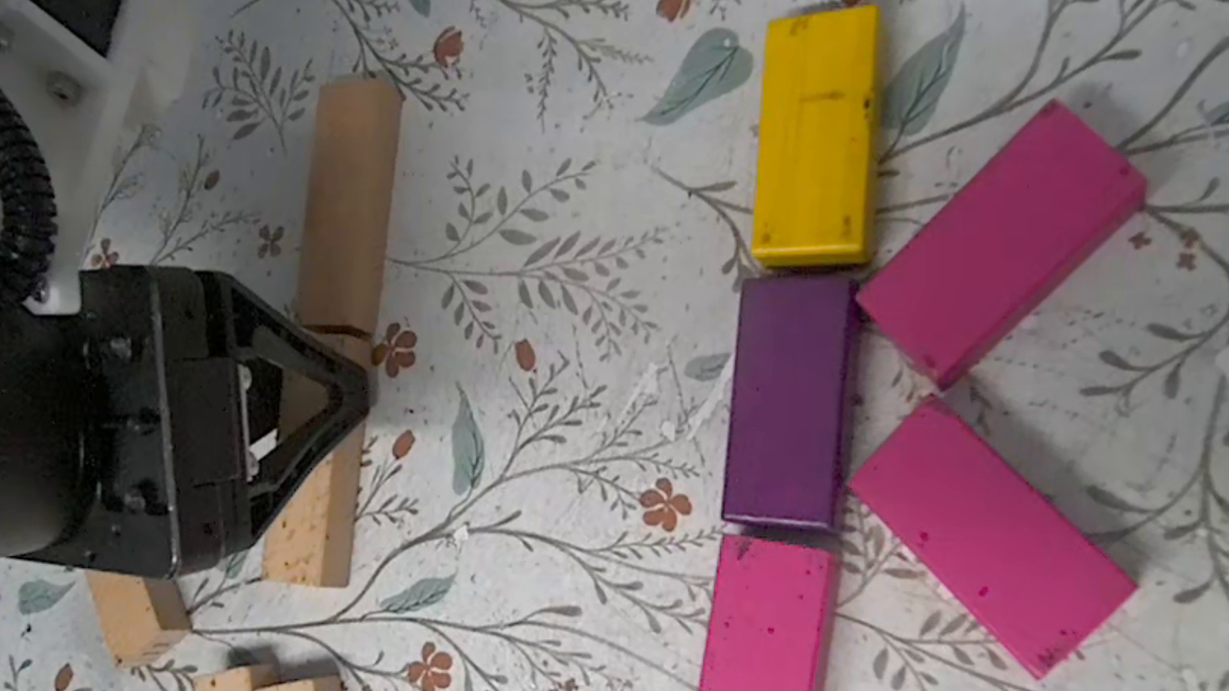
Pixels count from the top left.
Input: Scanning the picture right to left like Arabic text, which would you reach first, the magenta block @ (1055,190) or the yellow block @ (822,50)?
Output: the magenta block
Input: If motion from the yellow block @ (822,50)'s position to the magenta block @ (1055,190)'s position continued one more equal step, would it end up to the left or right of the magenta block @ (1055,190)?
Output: right
